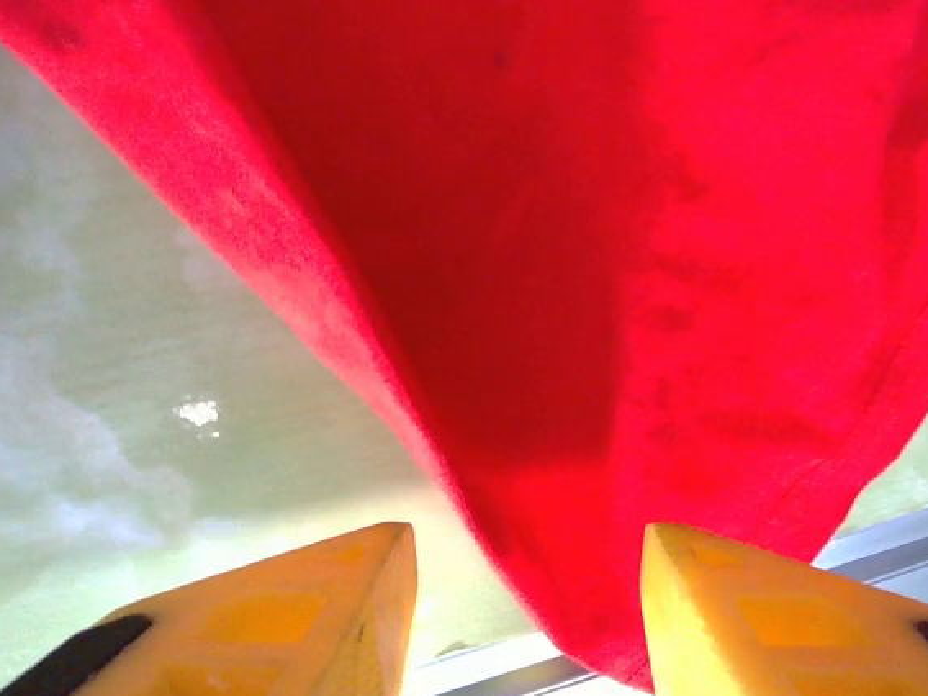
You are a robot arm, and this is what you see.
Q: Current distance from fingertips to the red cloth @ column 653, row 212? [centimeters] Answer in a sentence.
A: The red cloth @ column 653, row 212 is 5.9 centimeters away.
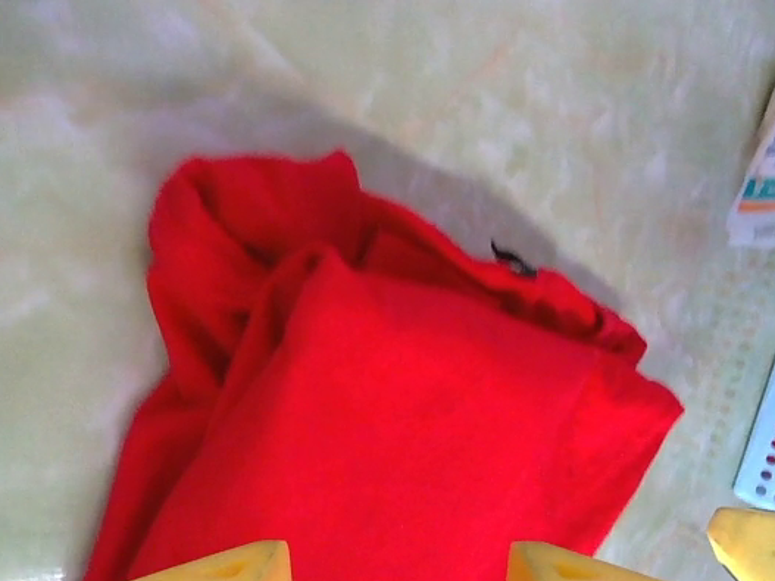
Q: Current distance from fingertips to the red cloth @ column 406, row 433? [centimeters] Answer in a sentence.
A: The red cloth @ column 406, row 433 is 8.7 centimeters away.
